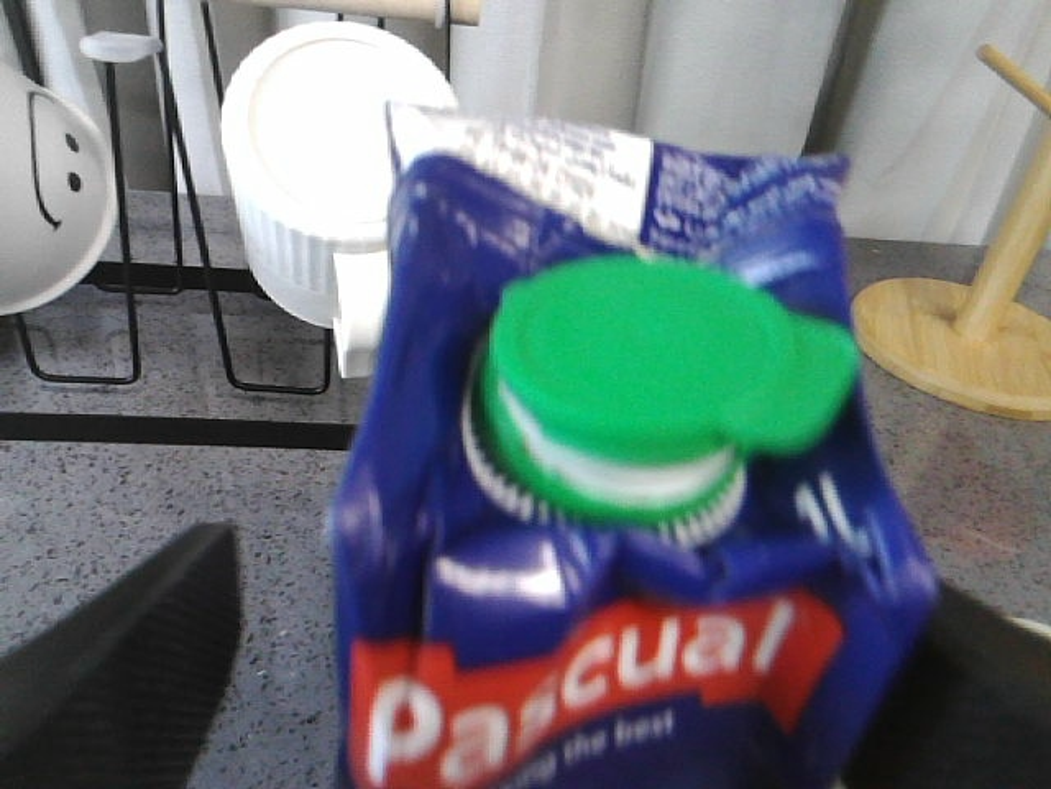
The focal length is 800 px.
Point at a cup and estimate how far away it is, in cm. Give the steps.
Pixel: (56, 163)
Opposite edges: (58, 97), (58, 296)
Size in pixels = 296 - 97 = 199 px
Physical size ≈ 7.0 cm
Distance from the camera = focal length · physical size / size in pixels = 800 · 7.0 / 199 = 28.1 cm
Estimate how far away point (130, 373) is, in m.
0.376
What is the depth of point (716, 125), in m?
0.527
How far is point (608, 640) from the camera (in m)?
0.071
